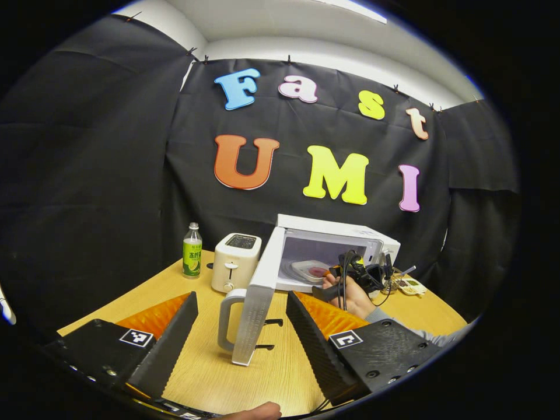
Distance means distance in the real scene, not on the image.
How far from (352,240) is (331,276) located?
0.159 meters

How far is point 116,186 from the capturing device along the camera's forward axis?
55.3cm

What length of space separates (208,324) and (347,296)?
1.050ft

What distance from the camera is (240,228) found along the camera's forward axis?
2.828 feet

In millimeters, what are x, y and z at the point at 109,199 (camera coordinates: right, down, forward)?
(-690, -53, 526)

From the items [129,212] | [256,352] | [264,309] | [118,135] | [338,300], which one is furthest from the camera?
[129,212]

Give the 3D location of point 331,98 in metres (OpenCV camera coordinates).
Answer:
(0.328, -0.716, 0.869)

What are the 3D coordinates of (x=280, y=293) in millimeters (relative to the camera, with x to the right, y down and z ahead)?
(12, 299, 537)

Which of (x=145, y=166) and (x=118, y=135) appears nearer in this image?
(x=118, y=135)

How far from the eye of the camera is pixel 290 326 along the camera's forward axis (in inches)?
14.88

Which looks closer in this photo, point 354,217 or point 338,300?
point 338,300

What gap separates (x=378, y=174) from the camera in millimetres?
896

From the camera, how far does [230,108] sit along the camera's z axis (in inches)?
32.83

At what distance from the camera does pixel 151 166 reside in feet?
2.358

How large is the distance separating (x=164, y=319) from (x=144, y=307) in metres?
0.378

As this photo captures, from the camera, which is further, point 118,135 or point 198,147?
point 198,147

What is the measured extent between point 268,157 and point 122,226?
0.776 m

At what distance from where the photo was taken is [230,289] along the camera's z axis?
1.509ft

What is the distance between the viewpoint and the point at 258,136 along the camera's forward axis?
85.8 centimetres

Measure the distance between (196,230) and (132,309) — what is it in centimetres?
32.7

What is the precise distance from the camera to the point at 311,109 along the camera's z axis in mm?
870

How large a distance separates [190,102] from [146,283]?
1023 millimetres

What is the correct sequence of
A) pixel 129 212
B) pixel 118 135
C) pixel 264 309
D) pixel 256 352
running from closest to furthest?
pixel 264 309
pixel 256 352
pixel 118 135
pixel 129 212
